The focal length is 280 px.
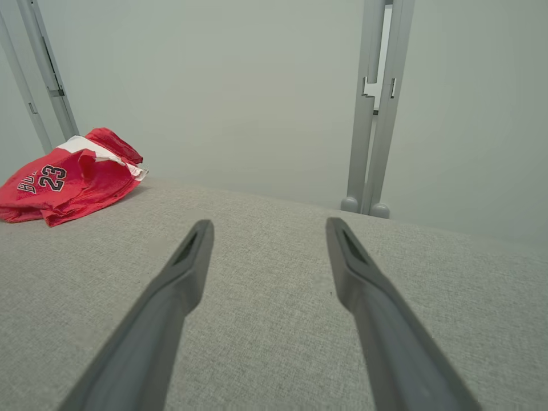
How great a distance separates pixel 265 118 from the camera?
0.69 m

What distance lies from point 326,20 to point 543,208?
0.54 m

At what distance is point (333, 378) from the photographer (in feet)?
0.57

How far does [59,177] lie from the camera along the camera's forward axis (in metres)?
0.40

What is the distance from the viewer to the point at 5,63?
0.77 metres

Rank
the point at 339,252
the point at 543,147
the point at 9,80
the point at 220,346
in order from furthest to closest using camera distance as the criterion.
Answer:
the point at 9,80 → the point at 543,147 → the point at 220,346 → the point at 339,252

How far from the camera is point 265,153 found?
0.73 metres

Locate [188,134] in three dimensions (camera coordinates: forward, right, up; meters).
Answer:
(0.802, -0.249, 0.206)

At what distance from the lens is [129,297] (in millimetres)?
237

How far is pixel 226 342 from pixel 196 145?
2.283ft

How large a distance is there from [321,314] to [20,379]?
0.22 meters

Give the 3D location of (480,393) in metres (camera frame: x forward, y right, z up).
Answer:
(0.166, 0.122, -0.110)

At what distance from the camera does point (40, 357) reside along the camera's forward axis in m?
0.19

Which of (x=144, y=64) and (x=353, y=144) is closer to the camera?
(x=353, y=144)

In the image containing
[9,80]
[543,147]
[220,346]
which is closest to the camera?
[220,346]

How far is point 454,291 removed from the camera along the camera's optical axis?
23.9cm

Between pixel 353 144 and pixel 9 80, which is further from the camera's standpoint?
pixel 9 80

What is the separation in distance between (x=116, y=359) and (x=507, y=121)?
64.6 centimetres

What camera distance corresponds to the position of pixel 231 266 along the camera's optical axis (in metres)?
0.27

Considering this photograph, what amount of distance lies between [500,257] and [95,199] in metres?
0.50

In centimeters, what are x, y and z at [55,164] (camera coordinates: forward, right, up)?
(39.5, -32.5, 6.2)

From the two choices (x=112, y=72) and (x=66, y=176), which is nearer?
(x=66, y=176)

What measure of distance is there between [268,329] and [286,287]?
0.146ft
